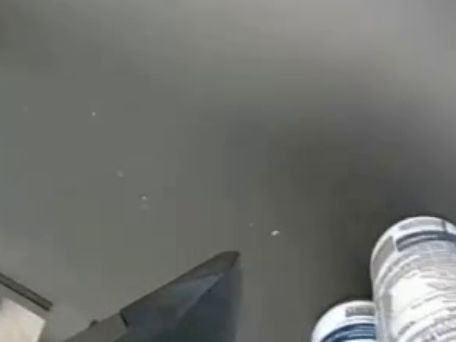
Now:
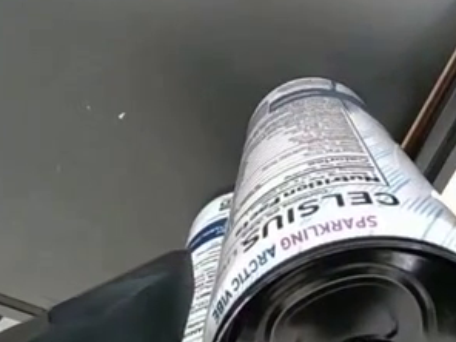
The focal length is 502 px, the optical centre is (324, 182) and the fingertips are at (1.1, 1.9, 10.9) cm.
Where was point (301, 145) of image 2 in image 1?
[438, 292]
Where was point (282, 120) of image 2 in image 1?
[414, 263]
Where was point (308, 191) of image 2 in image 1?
out of view
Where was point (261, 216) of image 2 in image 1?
out of view
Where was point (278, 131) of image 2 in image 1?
[413, 273]
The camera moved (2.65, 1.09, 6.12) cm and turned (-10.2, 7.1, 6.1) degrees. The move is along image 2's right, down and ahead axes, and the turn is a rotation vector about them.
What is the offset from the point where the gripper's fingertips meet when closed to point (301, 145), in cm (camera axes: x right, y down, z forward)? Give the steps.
Same point in image 1: (438, 292)
Lens distortion: small
With the camera's turn undone = (438, 292) rotated by (10.2, -7.1, -6.1) degrees = (378, 191)
Disparity in x = 378 - 301 = 77 px
Pixels from centre = 378 - 324 = 54 px
Depth = (focal length × move right - pixels from centre × move ahead) / disparity = (502 × 2.65 - 54 × 6.12) / 77 = (1330.3 - 330.48) / 77 = 999.82 / 77 = 13.0 cm
Right of the camera = (x - centre x) × depth / focal length = (301 - 324) × 13.0 / 502 = -0.6 cm
Down from the camera = (y - centre y) × depth / focal length = (145 - 182) × 13.0 / 502 = -1.0 cm
From the fingertips = (right, down, depth) - fingertips = (-0.6, -1.0, 13.0) - (1.1, 1.9, 10.9) = (-1.7, -2.9, 2.1) cm
If I closed now, would that point be between the fingertips? no
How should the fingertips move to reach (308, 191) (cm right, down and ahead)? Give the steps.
Same point in image 1: out of view, so can't triangulate
Depth by eye ≈ 9.5 cm
Right of the camera = (x - centre x) × depth / focal length = (308 - 324) × 9.5 / 502 = -0.3 cm
Down from the camera = (y - centre y) × depth / focal length = (191 - 182) × 9.5 / 502 = 0.2 cm
From the fingertips = (right, down, depth) - fingertips = (-0.3, 0.2, 9.5) - (1.1, 1.9, 10.9) = (-1.4, -1.7, -1.4) cm
If I closed now, would that point be between the fingertips? no
